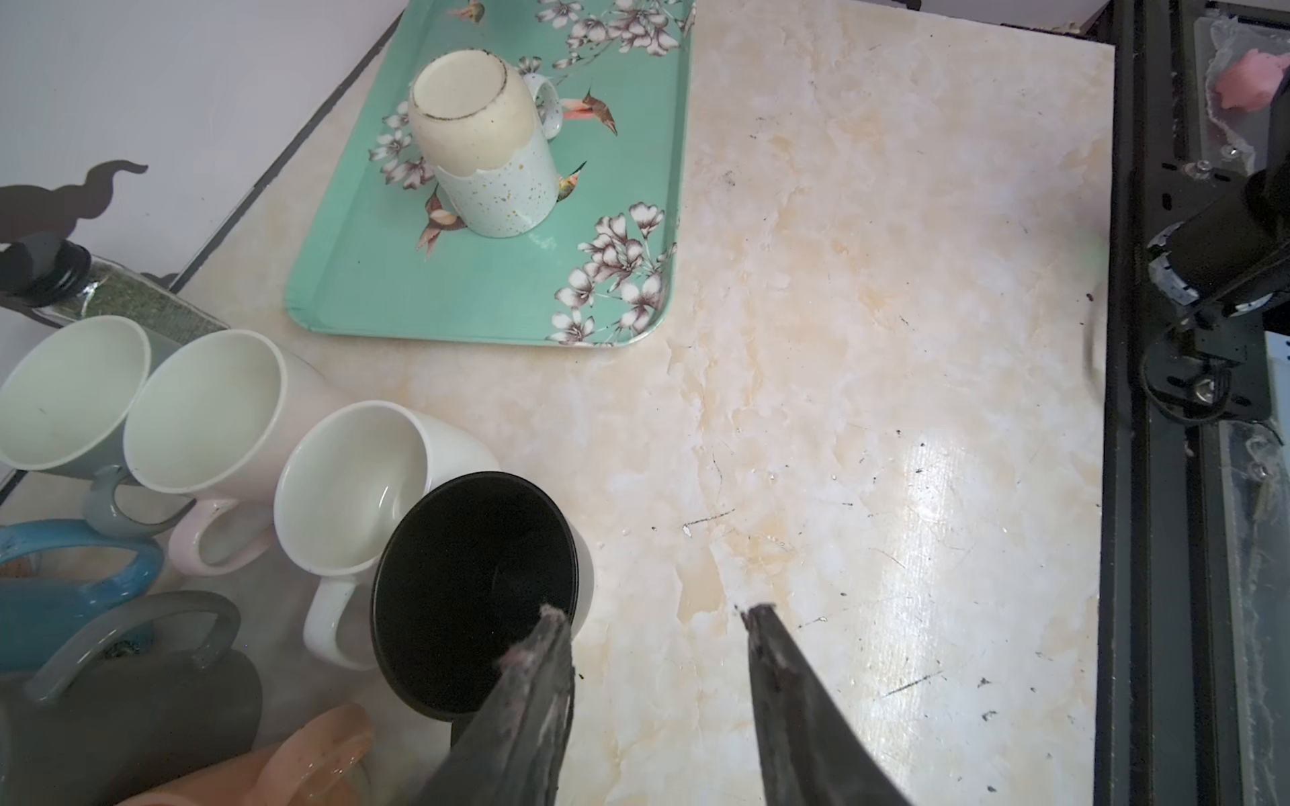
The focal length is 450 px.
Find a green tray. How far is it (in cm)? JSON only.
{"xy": [396, 273], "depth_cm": 37.0}
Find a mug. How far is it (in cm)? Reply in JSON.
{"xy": [486, 115], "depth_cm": 30.0}
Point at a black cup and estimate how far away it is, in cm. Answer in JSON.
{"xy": [481, 558], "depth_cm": 26.0}
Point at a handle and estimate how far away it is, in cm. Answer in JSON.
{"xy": [150, 608], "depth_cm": 20.8}
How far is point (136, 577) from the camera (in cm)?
26.9
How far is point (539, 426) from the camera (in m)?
0.319
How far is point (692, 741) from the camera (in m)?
0.248
